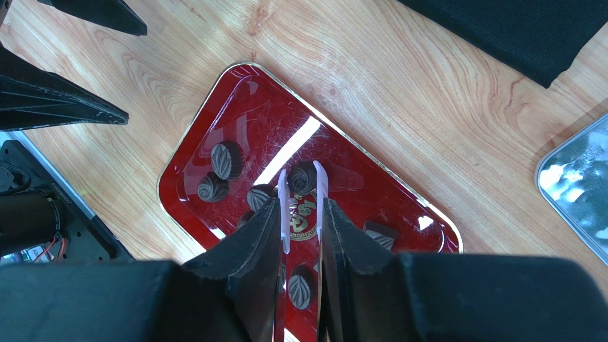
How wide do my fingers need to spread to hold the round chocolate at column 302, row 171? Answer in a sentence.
A gripper closing on the round chocolate at column 302, row 171 needs an opening of about 1.0 inches.
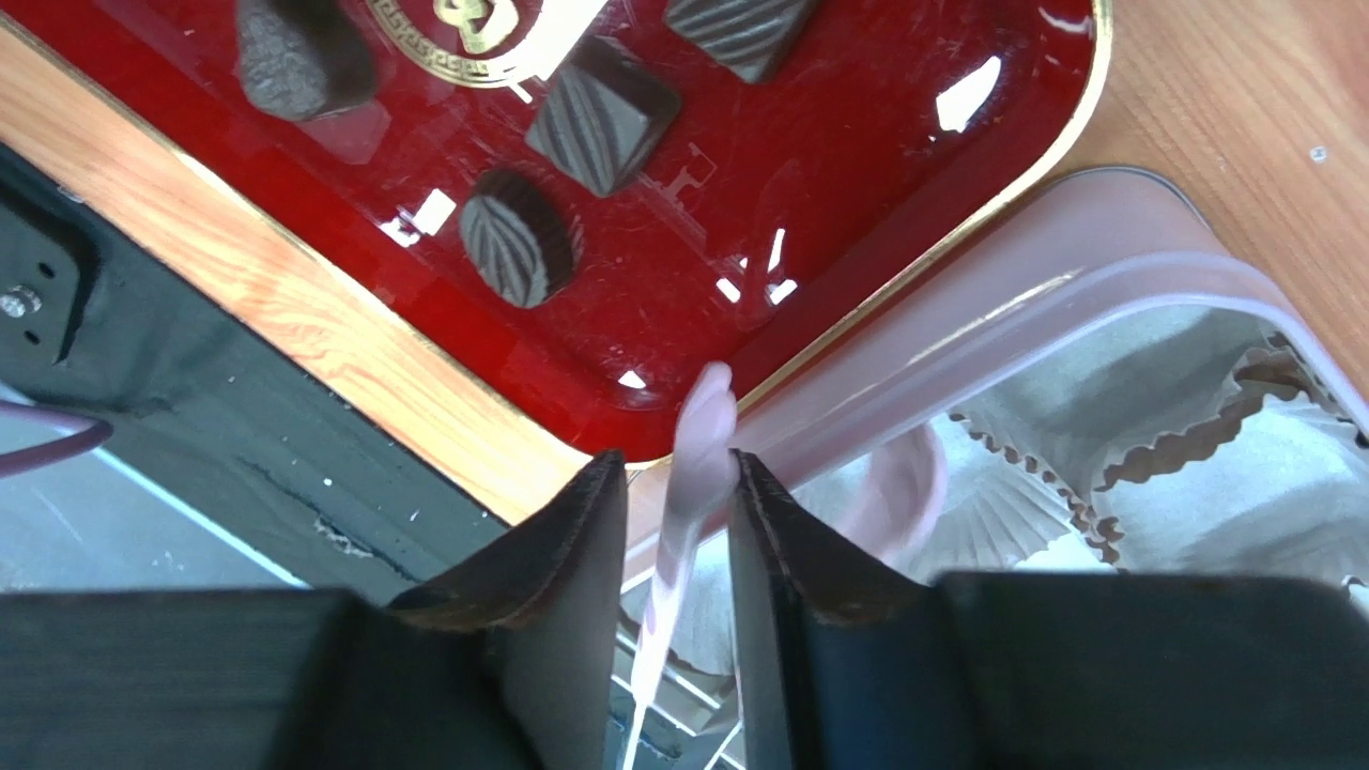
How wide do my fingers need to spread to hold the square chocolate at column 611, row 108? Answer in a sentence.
A gripper closing on the square chocolate at column 611, row 108 needs an opening of about 1.0 inches.
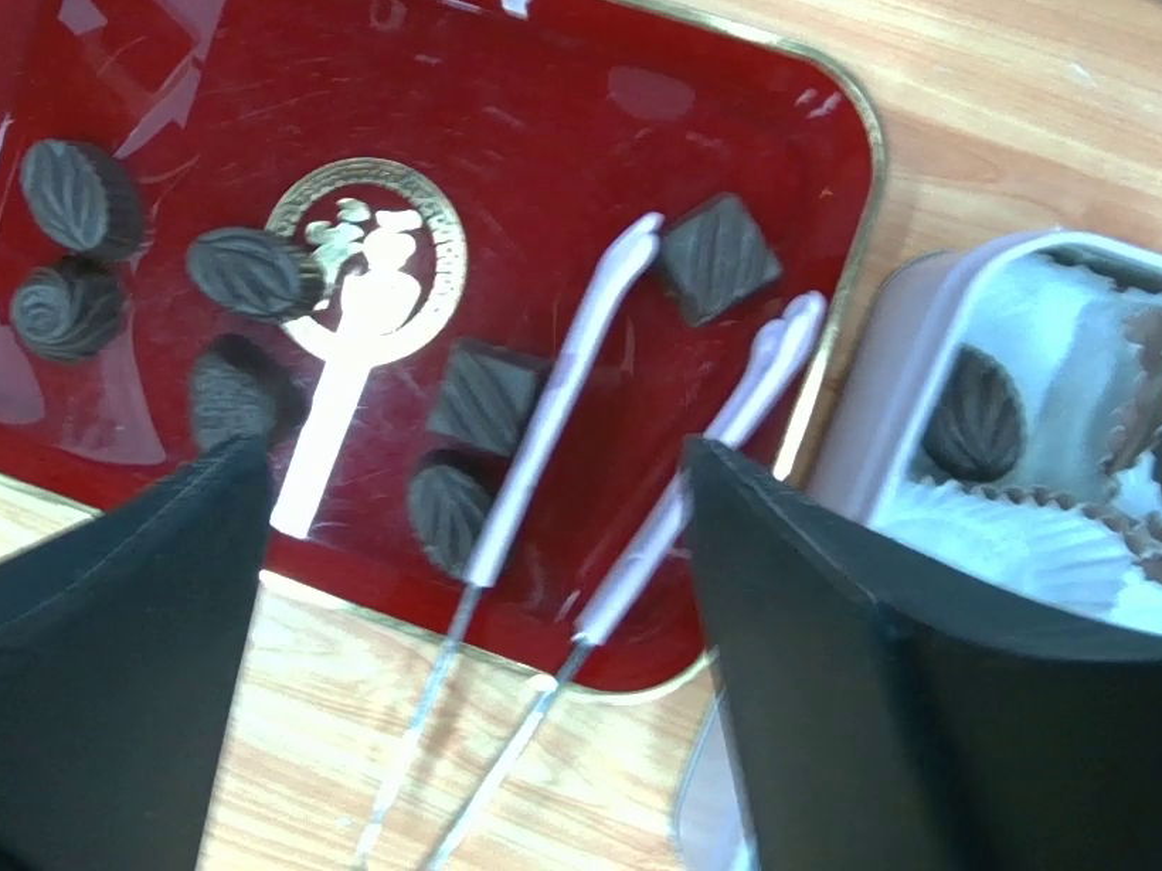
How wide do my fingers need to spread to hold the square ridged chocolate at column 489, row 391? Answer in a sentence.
A gripper closing on the square ridged chocolate at column 489, row 391 needs an opening of about 0.9 inches.
